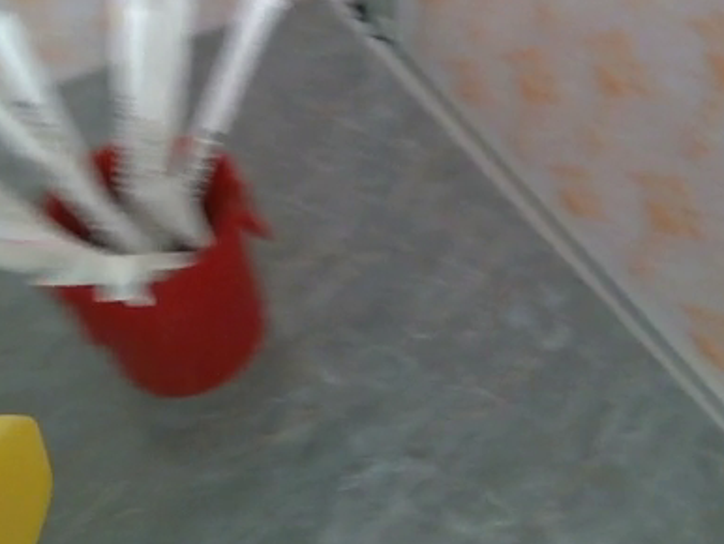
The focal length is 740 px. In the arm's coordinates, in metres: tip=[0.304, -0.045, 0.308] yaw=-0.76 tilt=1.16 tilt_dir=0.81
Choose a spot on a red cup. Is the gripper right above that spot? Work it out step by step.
Red cup: pixel (184, 344)
Going straight down, the gripper lands: below the image
Gap right in the image ≈ -0.115 m
Gap up in the image ≈ 0.142 m
Image right, in the arm's axes = (cos(yaw), sin(yaw)) = (cos(-0.76), sin(-0.76)) = (0.725, -0.689)
Image up, in the arm's axes = (-sin(yaw), cos(yaw)) = (0.689, 0.725)
Move = gap right × image right + gap up × image up = -0.115 × (0.725, -0.689) + 0.142 × (0.689, 0.725) = (0.014, 0.182) m
New position = tip + move = (0.304, -0.045) + (0.014, 0.182) = (0.318, 0.137) m
Distance to move = √(0.014² + 0.182²) = 0.183 m
Lined up (within 0.02 m)? 0.183 ≥ 0.02, so no
